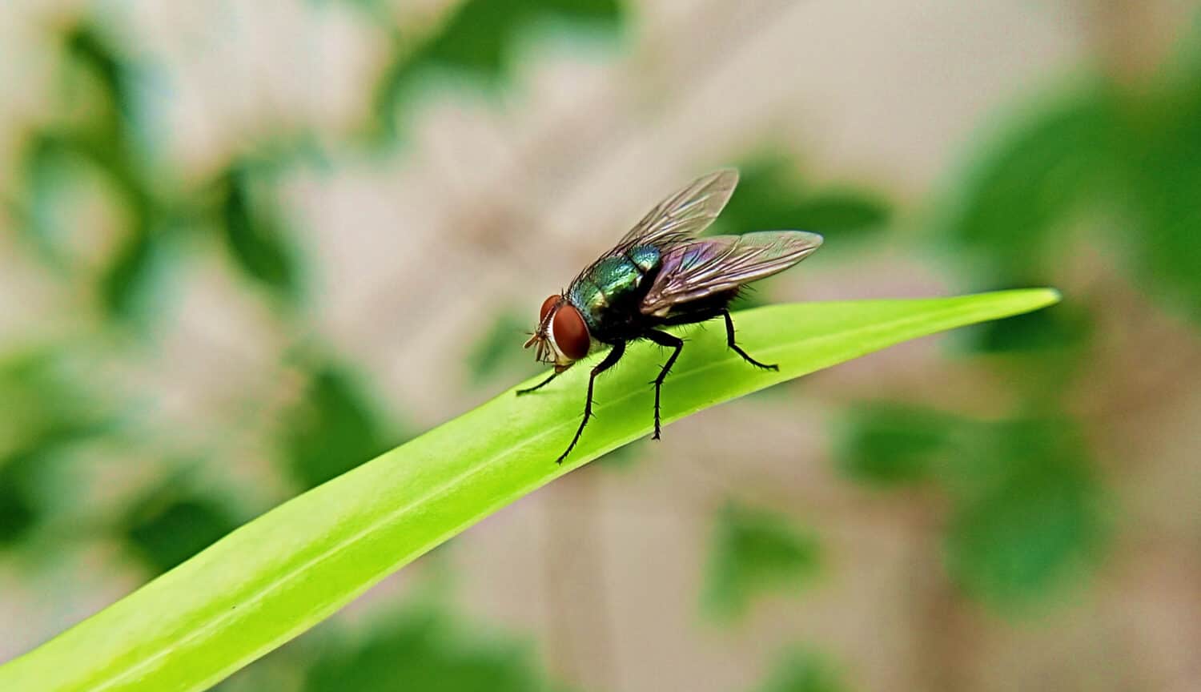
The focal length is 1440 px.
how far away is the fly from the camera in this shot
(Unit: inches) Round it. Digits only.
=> 2
